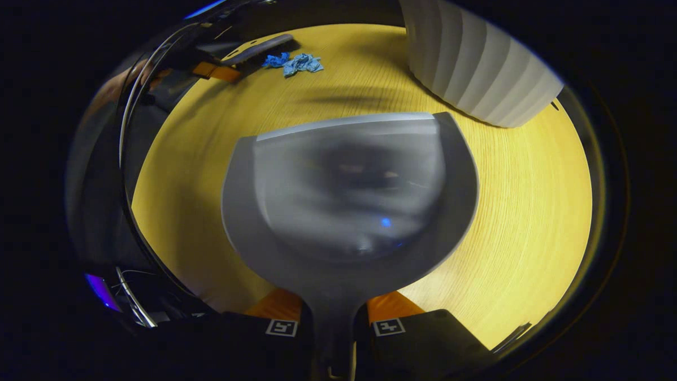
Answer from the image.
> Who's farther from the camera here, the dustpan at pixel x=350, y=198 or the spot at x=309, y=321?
The dustpan at pixel x=350, y=198
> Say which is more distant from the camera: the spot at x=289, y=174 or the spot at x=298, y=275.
The spot at x=289, y=174
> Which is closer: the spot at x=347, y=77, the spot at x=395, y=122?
The spot at x=395, y=122
